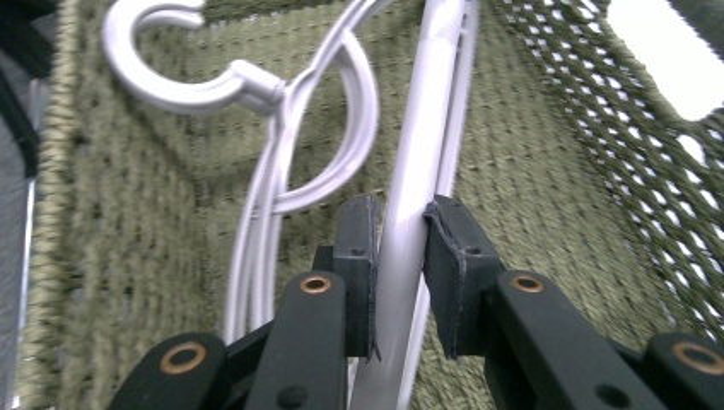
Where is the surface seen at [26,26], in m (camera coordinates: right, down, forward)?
(-0.881, -0.469, 0.968)

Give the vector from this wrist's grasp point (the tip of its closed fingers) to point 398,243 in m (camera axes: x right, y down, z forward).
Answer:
(0.000, 0.002, -0.019)

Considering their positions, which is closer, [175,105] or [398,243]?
[398,243]

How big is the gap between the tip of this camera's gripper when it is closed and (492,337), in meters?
0.047

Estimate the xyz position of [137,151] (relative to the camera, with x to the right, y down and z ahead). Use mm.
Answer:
(-102, -25, 168)

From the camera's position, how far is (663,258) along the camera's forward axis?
203mm

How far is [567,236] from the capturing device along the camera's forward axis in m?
0.223

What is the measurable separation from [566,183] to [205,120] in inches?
9.66

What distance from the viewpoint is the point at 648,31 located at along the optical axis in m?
0.180

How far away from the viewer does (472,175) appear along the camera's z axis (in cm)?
24.1

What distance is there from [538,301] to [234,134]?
0.232m

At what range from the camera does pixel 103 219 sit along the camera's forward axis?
0.424ft

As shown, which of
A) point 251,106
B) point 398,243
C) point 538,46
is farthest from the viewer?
point 538,46

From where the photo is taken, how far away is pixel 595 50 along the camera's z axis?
213 millimetres

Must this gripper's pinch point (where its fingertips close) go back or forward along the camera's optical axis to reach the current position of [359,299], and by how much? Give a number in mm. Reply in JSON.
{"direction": "back", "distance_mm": 36}

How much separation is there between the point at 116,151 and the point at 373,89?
0.132 meters

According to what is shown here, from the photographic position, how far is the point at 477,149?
0.809 feet

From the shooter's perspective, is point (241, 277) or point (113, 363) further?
point (241, 277)

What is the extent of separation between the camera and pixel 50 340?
0.318ft

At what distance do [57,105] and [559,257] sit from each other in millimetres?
247

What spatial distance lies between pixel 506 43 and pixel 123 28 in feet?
0.826

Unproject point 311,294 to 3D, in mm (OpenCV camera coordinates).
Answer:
(-10, 17, 69)

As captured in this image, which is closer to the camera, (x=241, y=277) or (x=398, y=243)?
(x=398, y=243)

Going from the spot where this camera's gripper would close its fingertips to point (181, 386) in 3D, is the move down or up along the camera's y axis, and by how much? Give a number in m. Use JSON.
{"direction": "down", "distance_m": 0.018}

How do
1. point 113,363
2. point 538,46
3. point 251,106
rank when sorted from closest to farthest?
point 113,363
point 251,106
point 538,46

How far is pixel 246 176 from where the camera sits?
24.0cm

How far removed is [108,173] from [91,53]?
0.170 ft
